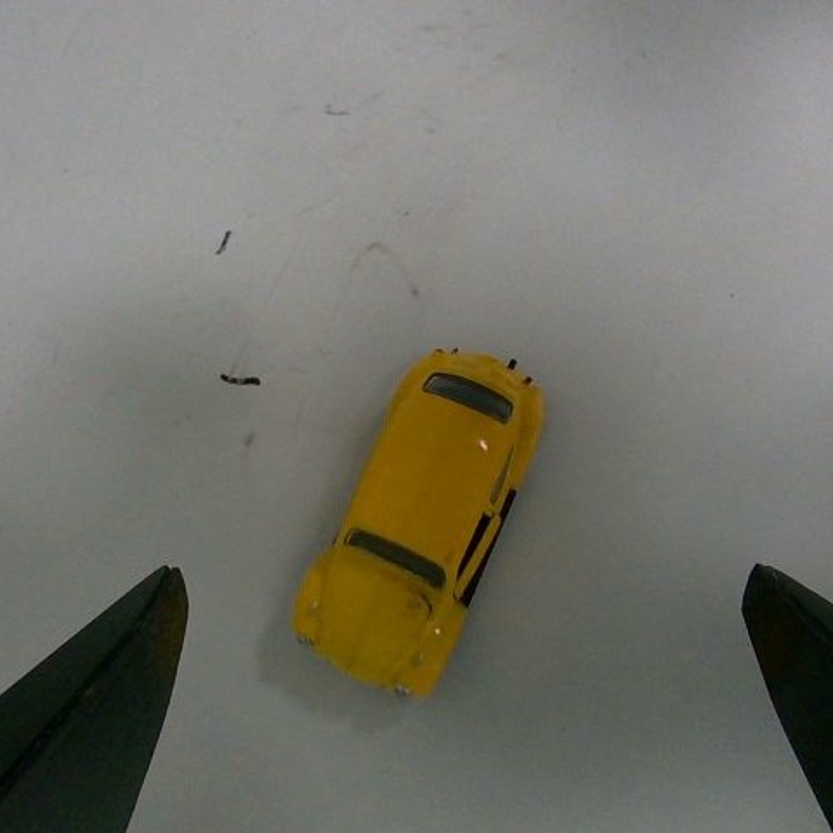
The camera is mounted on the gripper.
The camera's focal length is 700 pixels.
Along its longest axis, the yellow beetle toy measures ninety-five millimetres.
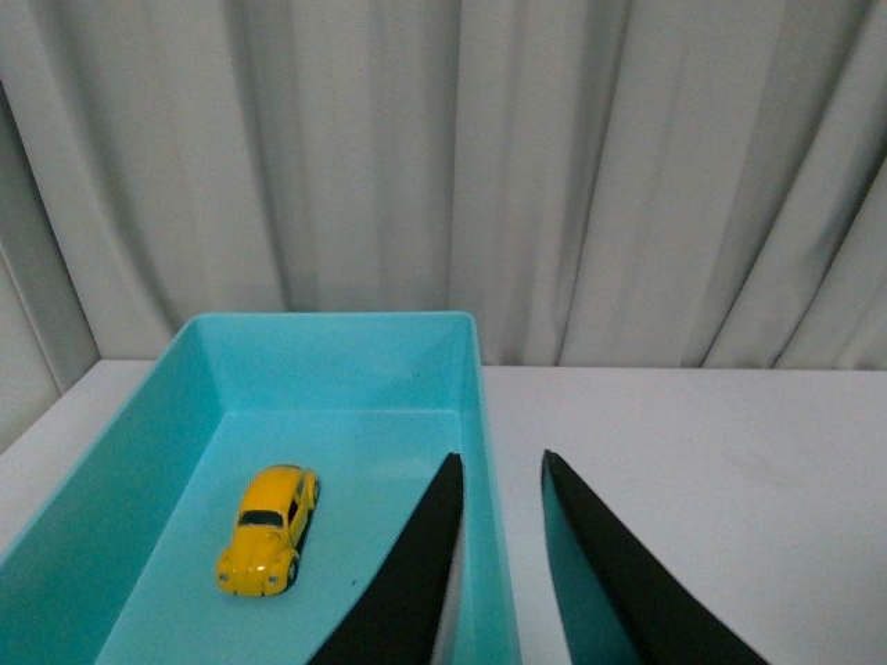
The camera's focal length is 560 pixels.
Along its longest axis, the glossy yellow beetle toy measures eighty-nine millimetres.
